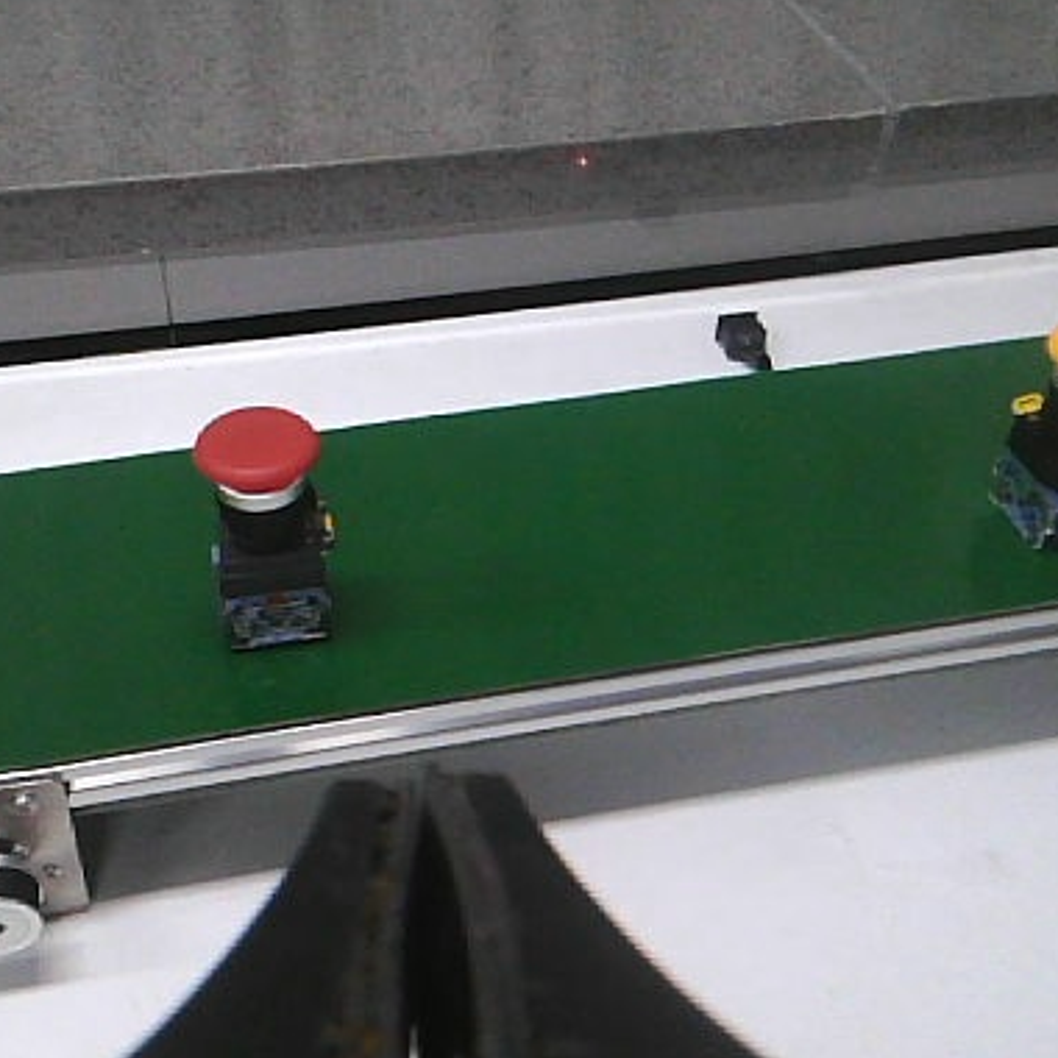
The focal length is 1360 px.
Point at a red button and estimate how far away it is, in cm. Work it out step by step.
Pixel: (251, 449)
Opposite edges: (193, 449), (318, 449)
Size in pixels = 318 - 193 = 125 px
Physical size ≈ 3.8 cm
Depth = focal length × physical size / size in pixels = 1360 × 3.8 / 125 = 41.3 cm
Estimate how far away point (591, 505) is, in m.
0.498
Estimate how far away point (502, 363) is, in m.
0.689
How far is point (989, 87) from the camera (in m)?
0.698
